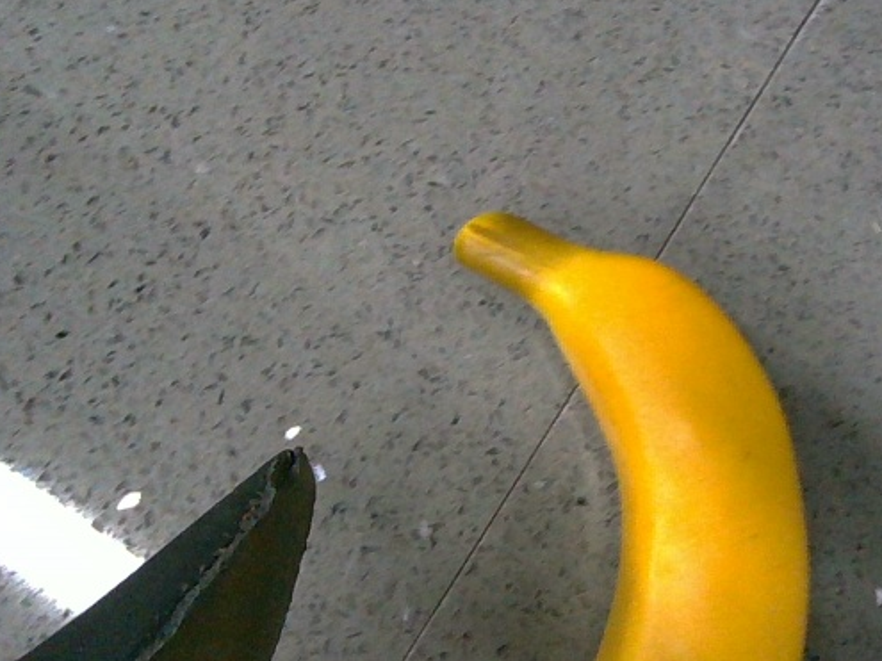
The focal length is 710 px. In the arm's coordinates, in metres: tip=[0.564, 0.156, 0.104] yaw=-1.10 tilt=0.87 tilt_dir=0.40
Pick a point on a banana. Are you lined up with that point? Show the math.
Banana: pixel (704, 635)
Where the gripper would land if lowered vertically: (526, 500)
Error right in the picture ≈ 0.029 m
Error up in the picture ≈ -0.026 m
Picture right, in the arm's axes = (cos(yaw), sin(yaw)) = (cos(-1.10), sin(-1.10)) = (0.454, -0.891)
Picture up, in the arm's axes = (-sin(yaw), cos(yaw)) = (0.891, 0.454)
Move = error right × picture right + error up × picture up = 0.029 × (0.454, -0.891) + (-0.026) × (0.891, 0.454) = (-0.010, -0.038) m
Target = tip + move = (0.564, 0.156) + (-0.010, -0.038) = (0.554, 0.118) m
Distance to move = √((-0.010)² + (-0.038)²) = 0.039 m
Lined up (within 0.02 m)? 0.039 ≥ 0.02, so no
